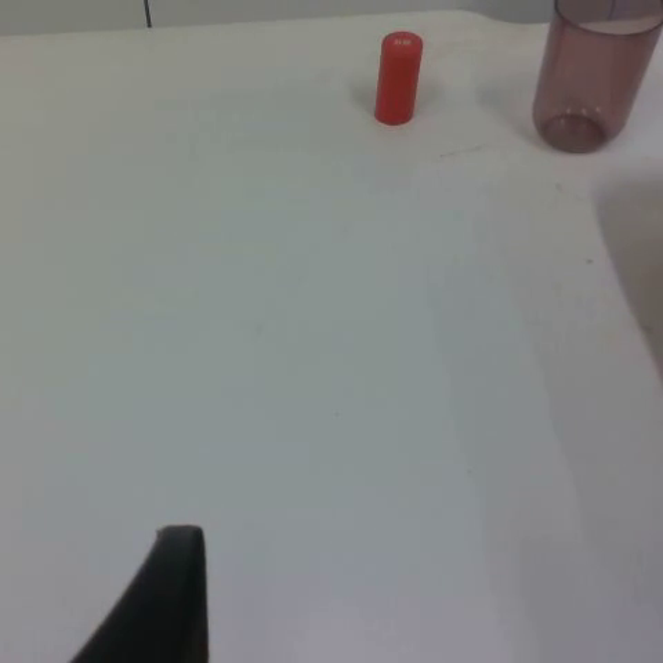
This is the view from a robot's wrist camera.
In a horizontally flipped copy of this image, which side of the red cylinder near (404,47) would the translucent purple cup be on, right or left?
Left.
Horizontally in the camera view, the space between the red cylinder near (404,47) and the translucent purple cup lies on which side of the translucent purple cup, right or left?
Left.
